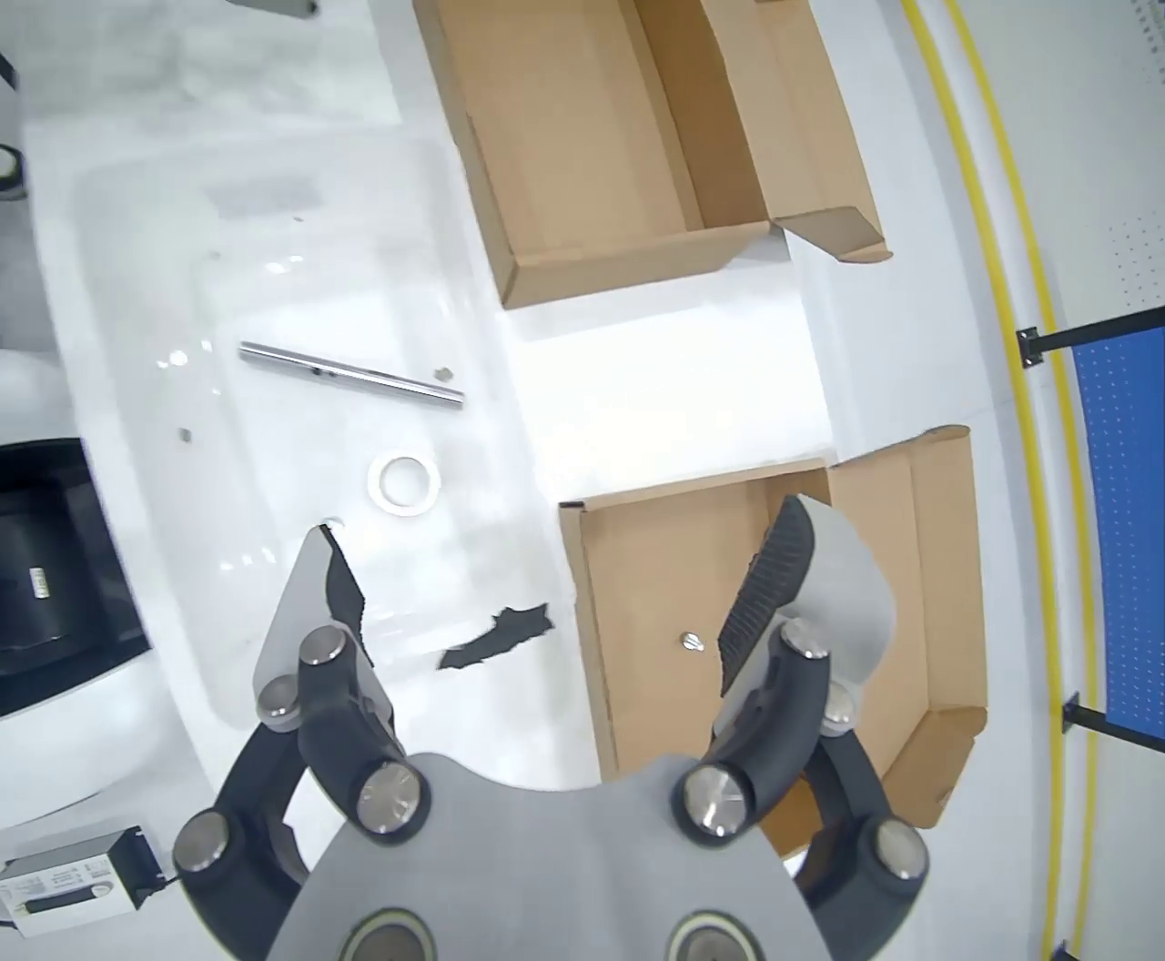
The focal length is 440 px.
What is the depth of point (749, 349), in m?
0.419
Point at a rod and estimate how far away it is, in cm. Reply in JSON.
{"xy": [350, 373], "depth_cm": 31.1}
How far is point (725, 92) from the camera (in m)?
0.329
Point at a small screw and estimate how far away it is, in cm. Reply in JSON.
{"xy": [692, 642], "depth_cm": 39.2}
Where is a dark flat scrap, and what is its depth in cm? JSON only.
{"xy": [497, 638], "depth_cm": 25.2}
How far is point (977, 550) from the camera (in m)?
0.449
